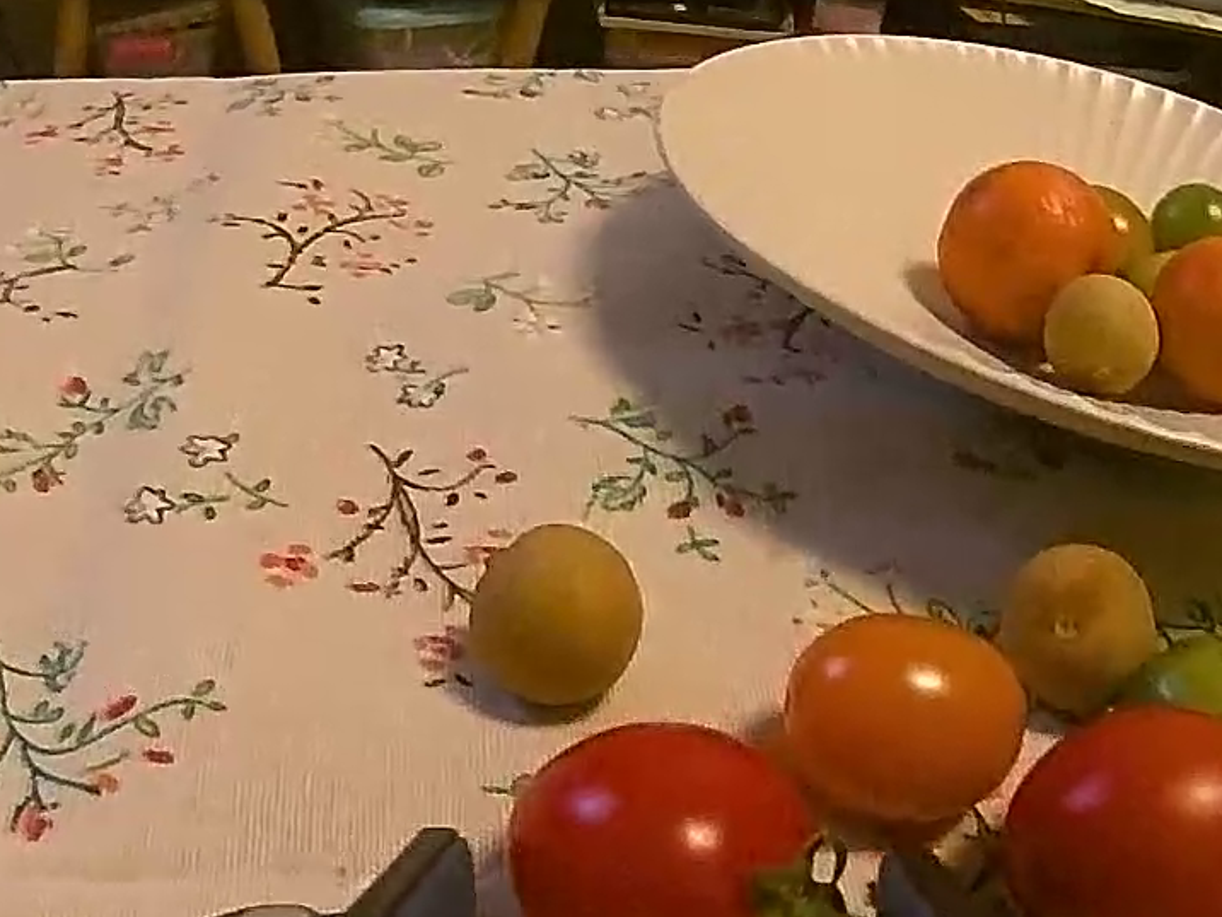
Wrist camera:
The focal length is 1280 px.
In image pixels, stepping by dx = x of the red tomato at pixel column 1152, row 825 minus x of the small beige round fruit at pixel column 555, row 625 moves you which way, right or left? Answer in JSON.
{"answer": "right"}

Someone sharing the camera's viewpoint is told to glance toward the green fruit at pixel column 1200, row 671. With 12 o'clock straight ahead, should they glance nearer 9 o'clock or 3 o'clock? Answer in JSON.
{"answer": "3 o'clock"}

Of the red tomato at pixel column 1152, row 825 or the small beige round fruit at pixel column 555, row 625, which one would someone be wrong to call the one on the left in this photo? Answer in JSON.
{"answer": "the red tomato"}

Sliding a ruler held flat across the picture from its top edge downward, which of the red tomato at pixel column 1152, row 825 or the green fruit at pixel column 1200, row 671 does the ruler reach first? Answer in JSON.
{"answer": "the green fruit"}

